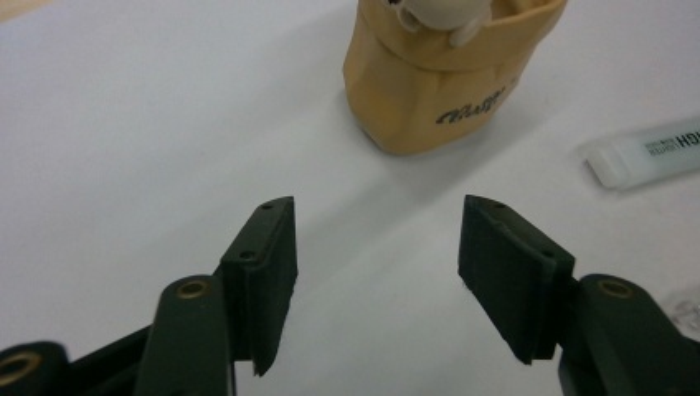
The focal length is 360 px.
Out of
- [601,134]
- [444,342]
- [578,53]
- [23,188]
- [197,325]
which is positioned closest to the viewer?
[197,325]

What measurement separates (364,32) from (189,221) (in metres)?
0.12

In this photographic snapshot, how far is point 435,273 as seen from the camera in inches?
6.36

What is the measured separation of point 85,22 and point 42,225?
131 mm

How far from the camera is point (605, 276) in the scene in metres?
0.07

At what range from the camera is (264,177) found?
7.01 inches

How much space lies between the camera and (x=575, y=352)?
0.07m

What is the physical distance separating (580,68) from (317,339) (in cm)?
21.1

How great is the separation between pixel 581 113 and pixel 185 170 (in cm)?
21.5

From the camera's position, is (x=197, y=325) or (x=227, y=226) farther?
(x=227, y=226)

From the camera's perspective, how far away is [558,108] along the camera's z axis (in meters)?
0.20

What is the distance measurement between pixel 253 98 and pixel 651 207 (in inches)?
8.36

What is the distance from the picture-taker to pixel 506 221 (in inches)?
3.40

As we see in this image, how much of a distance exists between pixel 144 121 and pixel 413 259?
0.16 meters

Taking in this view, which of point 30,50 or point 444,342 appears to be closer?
point 444,342

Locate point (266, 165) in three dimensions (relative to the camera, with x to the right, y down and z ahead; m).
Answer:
(-0.042, -0.016, 0.180)

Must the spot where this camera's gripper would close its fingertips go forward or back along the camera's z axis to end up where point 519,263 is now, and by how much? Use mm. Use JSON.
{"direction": "back", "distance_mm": 37}

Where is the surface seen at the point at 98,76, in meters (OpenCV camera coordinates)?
(-0.142, -0.069, 0.200)

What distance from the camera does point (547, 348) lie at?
0.07 metres

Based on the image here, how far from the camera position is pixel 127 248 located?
162 millimetres

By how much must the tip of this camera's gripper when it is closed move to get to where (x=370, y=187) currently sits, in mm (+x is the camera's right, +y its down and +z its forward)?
(1, -13, 64)

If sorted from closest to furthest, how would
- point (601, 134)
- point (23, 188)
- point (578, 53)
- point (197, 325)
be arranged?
point (197, 325)
point (23, 188)
point (601, 134)
point (578, 53)

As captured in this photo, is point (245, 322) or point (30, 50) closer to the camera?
point (245, 322)

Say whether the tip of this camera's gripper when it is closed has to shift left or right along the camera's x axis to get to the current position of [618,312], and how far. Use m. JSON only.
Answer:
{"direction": "right", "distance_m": 0.036}

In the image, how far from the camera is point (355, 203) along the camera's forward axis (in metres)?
0.17

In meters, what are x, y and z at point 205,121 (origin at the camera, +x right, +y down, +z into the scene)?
(-0.077, -0.041, 0.190)

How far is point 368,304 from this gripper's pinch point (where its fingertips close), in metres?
0.06
